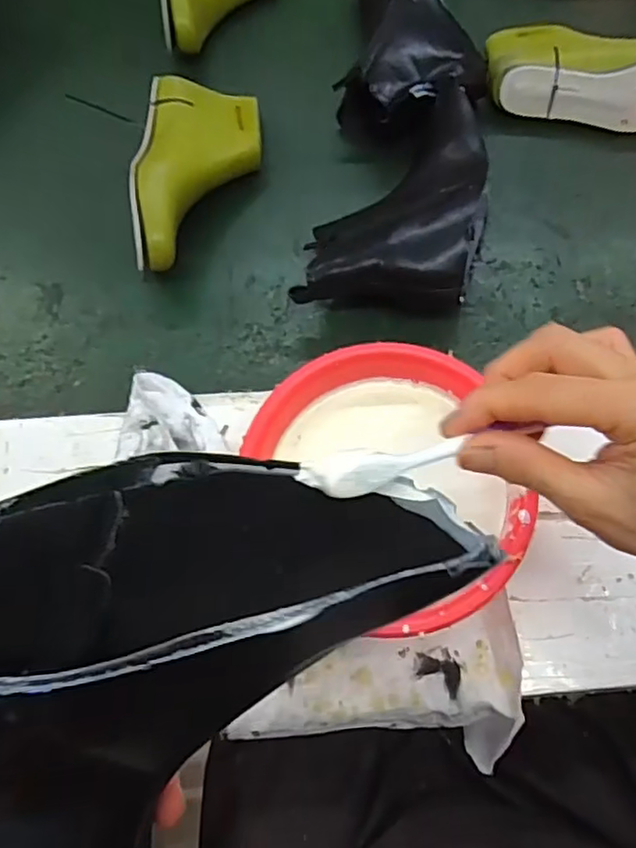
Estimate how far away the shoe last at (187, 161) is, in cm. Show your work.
Opposite edges: (206, 86), (159, 272)
Physical size ≈ 18.1 cm
Size in pixels = √((206 − 159)² + (272 − 86)²) = 192 px
Focal length ≈ 610 px
Distance from the camera = focal length × physical size / size in pixels = 610 × 18.1 / 192 = 57.5 cm
